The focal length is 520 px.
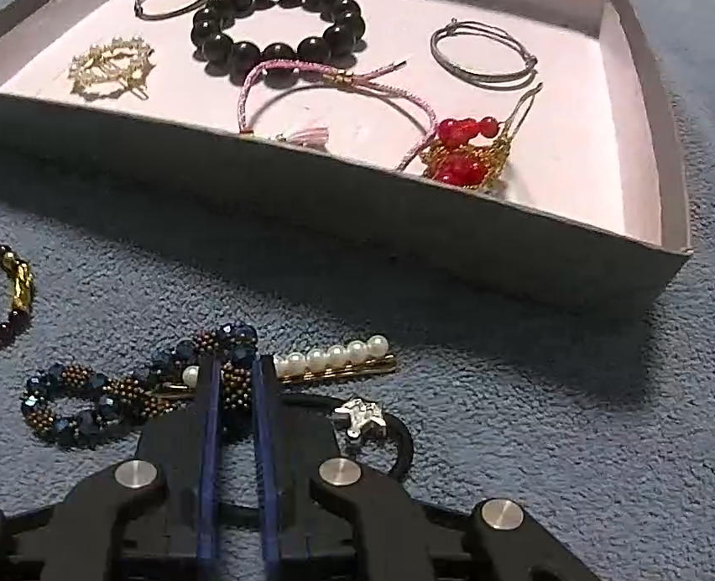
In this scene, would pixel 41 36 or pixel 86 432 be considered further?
pixel 41 36

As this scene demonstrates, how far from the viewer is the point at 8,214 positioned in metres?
0.158

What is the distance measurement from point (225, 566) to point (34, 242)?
125 millimetres

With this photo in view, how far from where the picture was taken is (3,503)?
0.102 meters

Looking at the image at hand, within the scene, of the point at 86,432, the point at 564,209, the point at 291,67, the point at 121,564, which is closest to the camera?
the point at 121,564

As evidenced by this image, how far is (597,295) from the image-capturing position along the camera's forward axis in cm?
13.3

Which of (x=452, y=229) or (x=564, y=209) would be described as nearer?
(x=452, y=229)

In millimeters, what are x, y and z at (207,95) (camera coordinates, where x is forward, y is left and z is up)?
(192, 58, 79)

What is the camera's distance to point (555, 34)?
23.2cm

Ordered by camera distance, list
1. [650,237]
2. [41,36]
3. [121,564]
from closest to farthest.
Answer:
[121,564] < [650,237] < [41,36]

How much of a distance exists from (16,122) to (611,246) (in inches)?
7.64

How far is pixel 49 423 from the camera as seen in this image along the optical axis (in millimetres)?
116

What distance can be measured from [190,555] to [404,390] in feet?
0.266

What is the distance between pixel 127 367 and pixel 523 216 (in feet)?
0.361

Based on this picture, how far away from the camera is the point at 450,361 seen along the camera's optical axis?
0.458 feet

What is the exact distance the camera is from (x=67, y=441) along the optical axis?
0.116 meters

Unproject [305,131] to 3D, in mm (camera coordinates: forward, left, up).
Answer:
(176, 17, 56)

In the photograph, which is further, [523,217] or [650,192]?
[650,192]

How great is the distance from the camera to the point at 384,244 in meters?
0.146

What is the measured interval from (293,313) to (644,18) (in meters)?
0.287

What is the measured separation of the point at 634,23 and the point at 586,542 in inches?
7.86

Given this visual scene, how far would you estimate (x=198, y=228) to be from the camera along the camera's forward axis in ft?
0.523

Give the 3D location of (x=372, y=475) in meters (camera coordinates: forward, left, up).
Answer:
(0.080, -0.003, -0.029)
